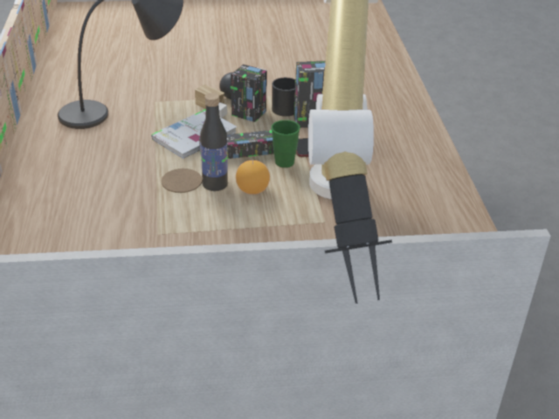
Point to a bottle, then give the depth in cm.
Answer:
(213,147), 171.1 cm

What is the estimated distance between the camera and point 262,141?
1882 millimetres

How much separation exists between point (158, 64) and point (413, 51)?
84.29 inches

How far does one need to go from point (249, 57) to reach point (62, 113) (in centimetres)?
60.4

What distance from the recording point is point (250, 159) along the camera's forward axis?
6.208 ft

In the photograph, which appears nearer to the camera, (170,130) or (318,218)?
(318,218)

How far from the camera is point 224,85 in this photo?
2077mm

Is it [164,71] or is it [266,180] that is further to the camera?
[164,71]

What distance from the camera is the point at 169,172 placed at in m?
1.835

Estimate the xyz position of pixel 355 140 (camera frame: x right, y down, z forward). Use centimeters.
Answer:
(12.7, -11.5, 128.9)

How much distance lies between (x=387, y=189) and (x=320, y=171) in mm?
160

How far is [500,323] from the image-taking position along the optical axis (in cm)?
158.7

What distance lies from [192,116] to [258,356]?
0.718m

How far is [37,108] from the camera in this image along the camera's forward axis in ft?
6.776

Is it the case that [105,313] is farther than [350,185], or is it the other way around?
[105,313]

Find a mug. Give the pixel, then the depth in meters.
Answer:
(283,96), 2.019 meters

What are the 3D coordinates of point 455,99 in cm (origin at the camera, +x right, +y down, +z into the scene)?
(83.6, -52.5, 369.7)

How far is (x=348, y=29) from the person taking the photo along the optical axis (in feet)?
4.617

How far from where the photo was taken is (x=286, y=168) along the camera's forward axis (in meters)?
1.863
